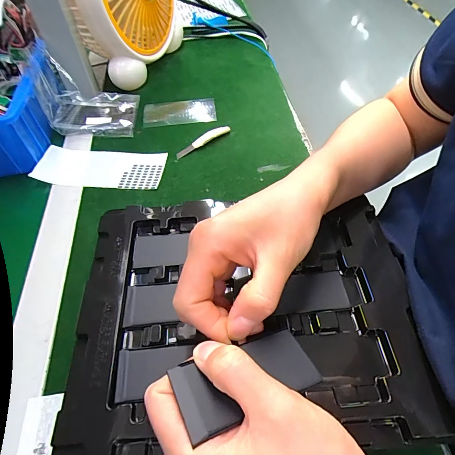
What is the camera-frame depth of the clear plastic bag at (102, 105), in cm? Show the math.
Edge pixels: (27, 68), (134, 129)
Actual size parallel to the image plane ≈ 17.2 cm
Size in pixels = √((134 - 27)² + (129 - 68)²) = 123 px
Focal length ≈ 320 px
Distance from the camera = focal length · actual size / size in pixels = 320 · 17.2 / 123 = 44.7 cm
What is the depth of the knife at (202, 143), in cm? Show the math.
Edge pixels: (176, 155), (229, 126)
Actual size parallel to the image plane ≈ 8.3 cm
Size in pixels = √((229 - 176)² + (155 - 126)²) = 60 px
Distance from the camera = focal length · actual size / size in pixels = 320 · 8.3 / 60 = 44.3 cm
